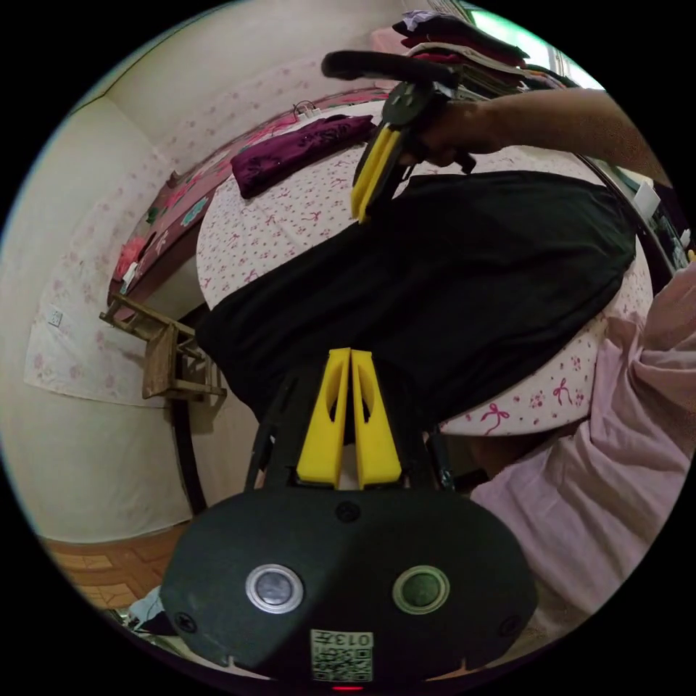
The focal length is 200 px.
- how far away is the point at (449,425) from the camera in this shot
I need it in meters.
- Its depth is about 0.222 m.
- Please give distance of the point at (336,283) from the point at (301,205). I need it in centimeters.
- They're about 28.9 cm apart.
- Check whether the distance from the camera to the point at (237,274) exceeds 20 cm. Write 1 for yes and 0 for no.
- 1
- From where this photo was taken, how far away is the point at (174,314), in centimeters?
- Somewhere near 150.7 cm.
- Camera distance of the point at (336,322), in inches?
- 10.3 in from the camera.
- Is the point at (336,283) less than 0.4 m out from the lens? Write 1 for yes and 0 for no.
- 1
